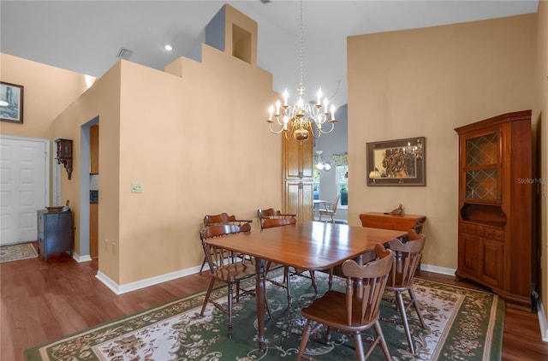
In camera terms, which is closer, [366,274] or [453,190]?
[366,274]

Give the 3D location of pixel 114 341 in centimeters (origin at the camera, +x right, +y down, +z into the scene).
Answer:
(-125, 127, 216)

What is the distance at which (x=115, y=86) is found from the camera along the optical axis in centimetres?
327

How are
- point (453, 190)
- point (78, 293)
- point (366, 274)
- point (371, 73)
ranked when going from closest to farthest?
1. point (366, 274)
2. point (78, 293)
3. point (453, 190)
4. point (371, 73)

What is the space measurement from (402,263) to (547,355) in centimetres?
117

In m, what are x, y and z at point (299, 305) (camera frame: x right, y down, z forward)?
(0.26, 1.27, 2.79)

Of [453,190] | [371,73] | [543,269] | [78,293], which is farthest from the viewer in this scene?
[371,73]

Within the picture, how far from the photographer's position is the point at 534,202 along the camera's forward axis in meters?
2.82

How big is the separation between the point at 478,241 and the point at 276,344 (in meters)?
2.69

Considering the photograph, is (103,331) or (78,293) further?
(78,293)

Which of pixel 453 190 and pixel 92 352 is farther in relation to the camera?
pixel 453 190

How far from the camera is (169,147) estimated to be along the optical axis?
3596mm

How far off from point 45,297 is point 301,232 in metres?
2.90

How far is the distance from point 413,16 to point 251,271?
3.99 m

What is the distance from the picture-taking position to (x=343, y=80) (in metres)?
6.77

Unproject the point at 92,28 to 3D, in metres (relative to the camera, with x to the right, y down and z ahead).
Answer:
(-2.61, -2.19, 3.97)

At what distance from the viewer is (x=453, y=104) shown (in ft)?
12.3

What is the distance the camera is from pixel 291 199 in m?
5.46

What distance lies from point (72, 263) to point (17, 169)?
9.78 feet

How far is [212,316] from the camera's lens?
2.55 meters

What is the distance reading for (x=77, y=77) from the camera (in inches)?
256

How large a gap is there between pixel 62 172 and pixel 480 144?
6.86m

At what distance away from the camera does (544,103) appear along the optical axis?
248cm
